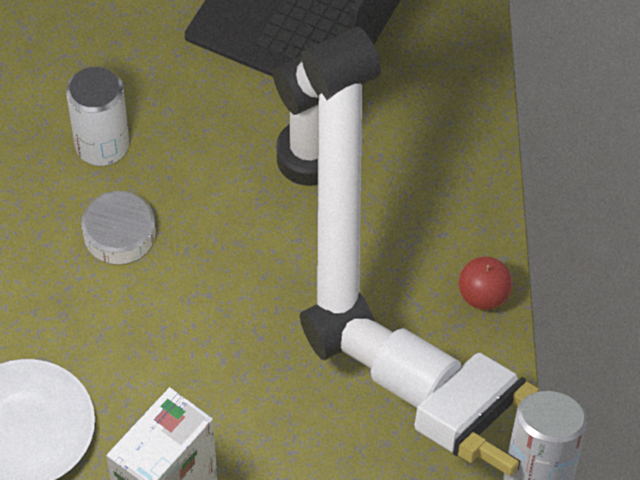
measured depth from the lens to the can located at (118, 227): 2.54 m
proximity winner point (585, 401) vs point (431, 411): point (431, 411)
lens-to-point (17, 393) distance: 2.46 m
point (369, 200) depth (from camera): 2.61 m
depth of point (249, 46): 2.71 m
